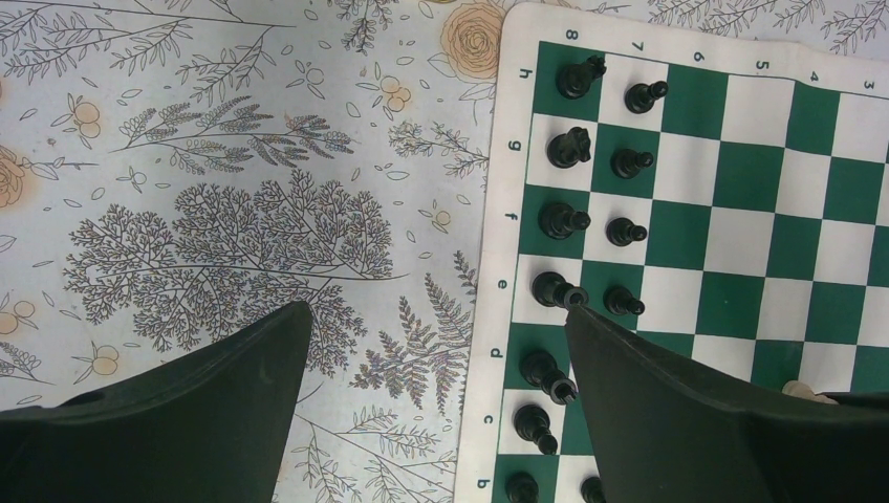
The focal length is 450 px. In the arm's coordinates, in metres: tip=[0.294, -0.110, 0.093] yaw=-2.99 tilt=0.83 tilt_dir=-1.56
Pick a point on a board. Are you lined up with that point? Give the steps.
Board: at (754, 272)
Where the gripper would land if lowered straight down: (418, 283)
Error right in the picture ≈ 0.195 m
Error up in the picture ≈ 0.003 m
Picture right, in the arm's axes = (cos(yaw), sin(yaw)) = (cos(-2.99), sin(-2.99)) = (-0.989, -0.151)
Picture up, in the arm's axes = (-sin(yaw), cos(yaw)) = (0.151, -0.989)
Move = error right × picture right + error up × picture up = 0.195 × (-0.989, -0.151) + 0.003 × (0.151, -0.989) = (-0.192, -0.032) m
New position = tip + move = (0.294, -0.110) + (-0.192, -0.032) = (0.102, -0.142) m
Length of the move = √((-0.192)² + (-0.032)²) = 0.195 m
Lined up (within 0.02 m)? 0.195 ≥ 0.02, so no
